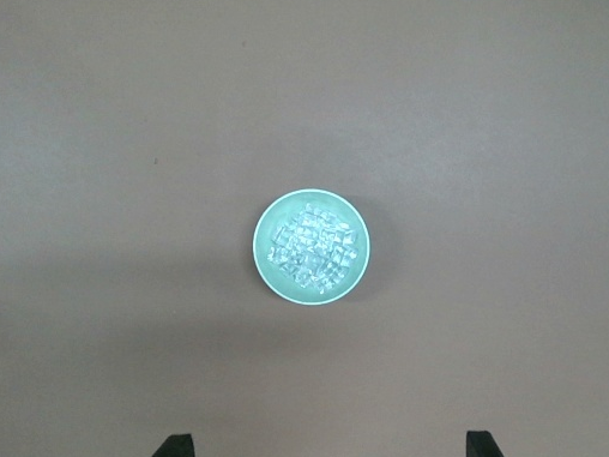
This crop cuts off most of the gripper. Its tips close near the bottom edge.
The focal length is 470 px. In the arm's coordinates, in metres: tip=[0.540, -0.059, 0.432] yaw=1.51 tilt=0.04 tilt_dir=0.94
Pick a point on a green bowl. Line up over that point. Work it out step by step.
Green bowl: at (290, 204)
Spot straight below the gripper: (337, 274)
Error right in the image ≈ -0.054 m
Error up in the image ≈ 0.086 m
Image right, in the arm's axes = (cos(yaw), sin(yaw)) = (cos(1.51), sin(1.51)) = (0.061, 0.998)
Image up, in the arm's axes = (-sin(yaw), cos(yaw)) = (-0.998, 0.061)
Move = error right · image right + error up · image up = -0.054 · (0.061, 0.998) + 0.086 · (-0.998, 0.061) = (-0.089, -0.049) m
Goal = tip + move = (0.540, -0.059) + (-0.089, -0.049) = (0.451, -0.108) m
Distance to move = √((-0.089)² + (-0.049)²) = 0.102 m
Lined up already (within 0.02 m)? 0.102 ≥ 0.02, so no
